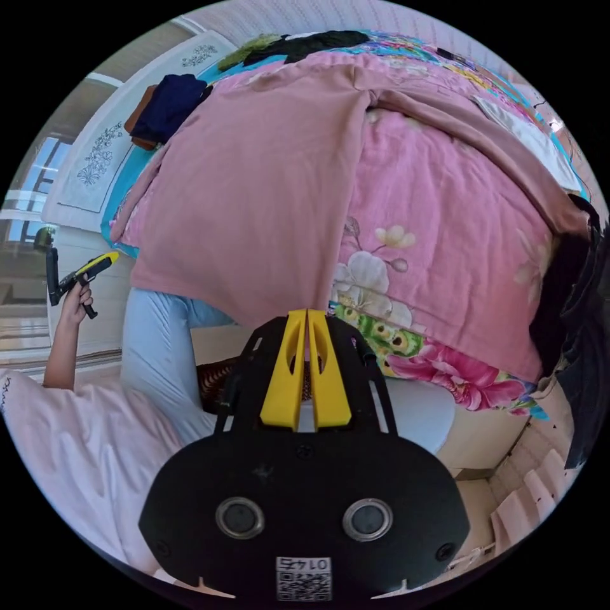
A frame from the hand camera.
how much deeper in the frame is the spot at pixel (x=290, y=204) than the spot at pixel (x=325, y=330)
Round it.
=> roughly 0.08 metres
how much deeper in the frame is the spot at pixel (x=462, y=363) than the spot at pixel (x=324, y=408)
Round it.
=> roughly 0.09 metres
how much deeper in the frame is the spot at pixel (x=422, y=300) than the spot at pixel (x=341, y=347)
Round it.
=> roughly 0.07 metres
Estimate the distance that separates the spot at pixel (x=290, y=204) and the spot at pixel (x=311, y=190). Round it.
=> roughly 0.03 metres
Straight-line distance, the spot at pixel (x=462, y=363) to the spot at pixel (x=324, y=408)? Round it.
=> roughly 0.20 metres
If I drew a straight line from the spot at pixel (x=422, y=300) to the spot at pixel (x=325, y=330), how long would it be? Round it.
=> roughly 0.12 metres
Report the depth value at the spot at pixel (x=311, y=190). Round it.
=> roughly 0.17 metres
